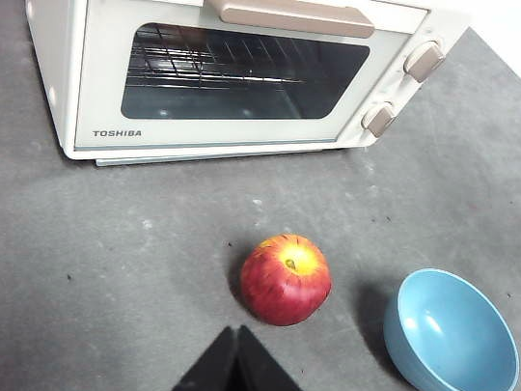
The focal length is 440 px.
**Say whether the arm needs to shift left or right to align with the dark-red apple.**
Right

**I need to center on the empty blue bowl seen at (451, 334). Shift left or right?**
Right

**Going 50 centimetres along the direction the fingers point: short of the empty blue bowl still? (yes/no)**
No

**if the hand moves 10 centimetres straight ahead, does it still fall short of the dark-red apple
(yes/no)**
Yes

